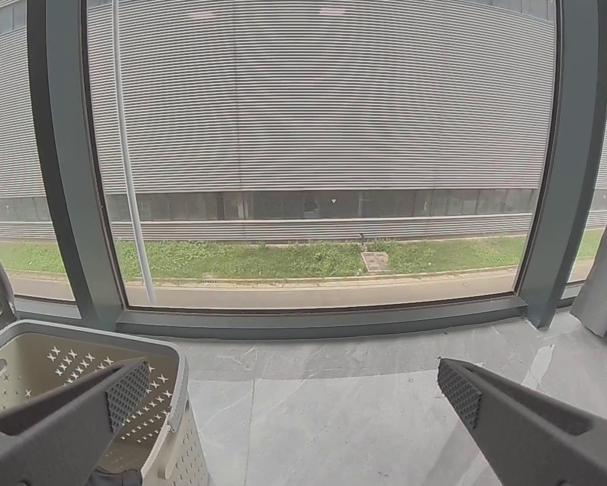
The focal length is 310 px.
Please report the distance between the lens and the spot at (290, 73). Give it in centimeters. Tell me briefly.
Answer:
70.0 cm from the camera.
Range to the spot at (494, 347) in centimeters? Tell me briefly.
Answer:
Roughly 88.6 cm.
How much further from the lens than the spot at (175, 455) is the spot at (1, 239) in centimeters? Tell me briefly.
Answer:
Approximately 49.1 cm.
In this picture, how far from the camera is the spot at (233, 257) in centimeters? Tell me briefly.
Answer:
Maybe 91.3 cm.
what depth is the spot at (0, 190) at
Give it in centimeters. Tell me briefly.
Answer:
74.9 cm, roughly.
